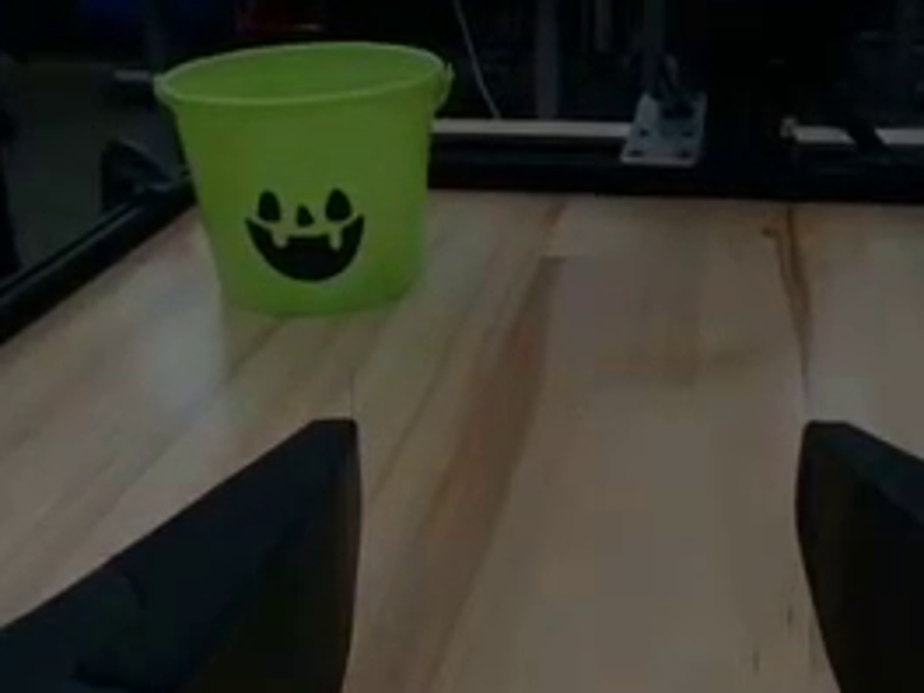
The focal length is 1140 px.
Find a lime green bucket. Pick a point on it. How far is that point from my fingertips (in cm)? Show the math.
Where the fingertips would meet: at (595, 480), depth ≈ 11.0 cm
Lime green bucket: at (299, 117), depth ≈ 54.3 cm
Forward = object depth - fingertip depth = 54.3 - 11.0 = 43.3 cm
Right of the fingertips ≈ -10.2 cm
Down from the fingertips ≈ -9.8 cm
Distance = √(forward² + right² + down²) = √(43.3² + (-10.2)² + (-9.8)²) = 45.6 cm
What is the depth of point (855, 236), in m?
0.672
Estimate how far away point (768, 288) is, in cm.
60.4
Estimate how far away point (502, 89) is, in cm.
345.8
